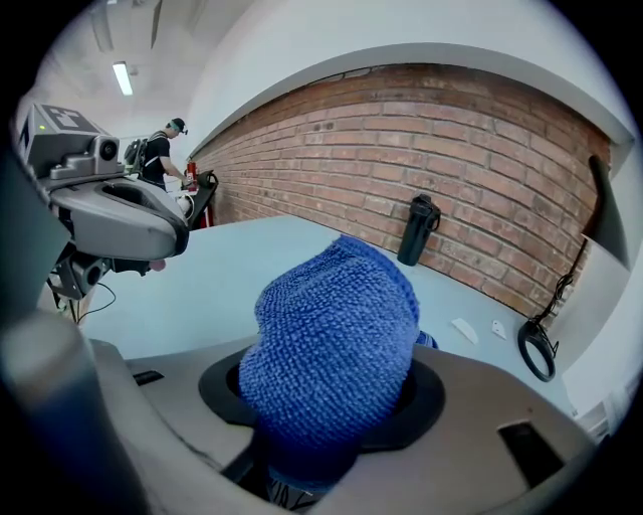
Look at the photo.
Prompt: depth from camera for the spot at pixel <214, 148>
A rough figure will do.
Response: 143 centimeters

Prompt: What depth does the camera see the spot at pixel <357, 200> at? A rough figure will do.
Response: 56 centimeters

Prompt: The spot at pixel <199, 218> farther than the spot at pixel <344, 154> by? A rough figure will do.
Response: 54 centimeters

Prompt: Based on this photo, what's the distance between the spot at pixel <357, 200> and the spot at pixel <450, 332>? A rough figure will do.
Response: 51 centimeters

